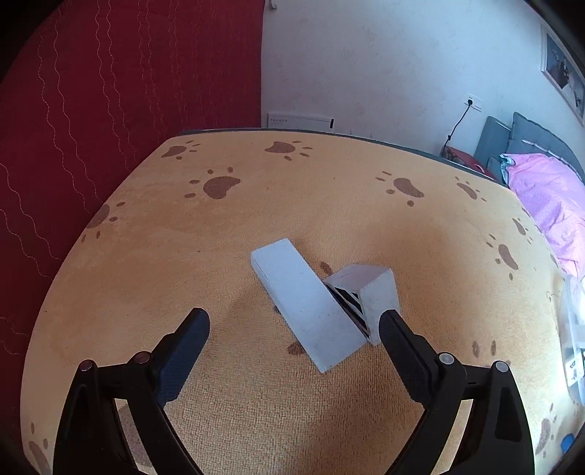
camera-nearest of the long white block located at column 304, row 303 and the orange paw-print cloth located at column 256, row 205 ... the long white block
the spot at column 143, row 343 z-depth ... 4.5 inches
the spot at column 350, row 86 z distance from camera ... 41.1 inches
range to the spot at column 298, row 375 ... 4.5 inches
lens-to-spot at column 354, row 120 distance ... 47.4 inches
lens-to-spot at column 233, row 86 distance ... 25.2 inches
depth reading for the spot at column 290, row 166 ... 10.1 inches
